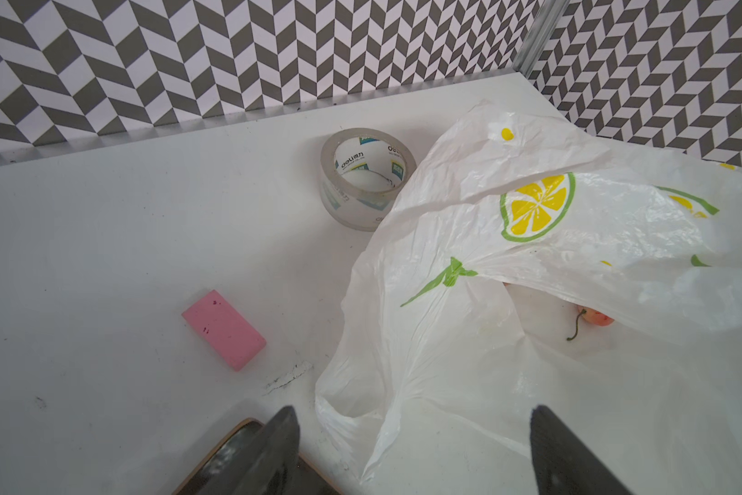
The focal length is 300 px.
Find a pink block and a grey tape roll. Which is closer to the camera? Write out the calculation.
Pink block: pixel (212, 317), depth ≈ 24.3 cm
Grey tape roll: pixel (367, 163), depth ≈ 37.3 cm
Depths: 24.3 < 37.3
Closer to the camera: pink block
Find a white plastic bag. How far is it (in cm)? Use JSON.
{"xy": [668, 239], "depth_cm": 22.9}
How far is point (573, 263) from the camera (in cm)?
23.6
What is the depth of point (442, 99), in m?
0.52
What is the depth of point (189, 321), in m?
0.23
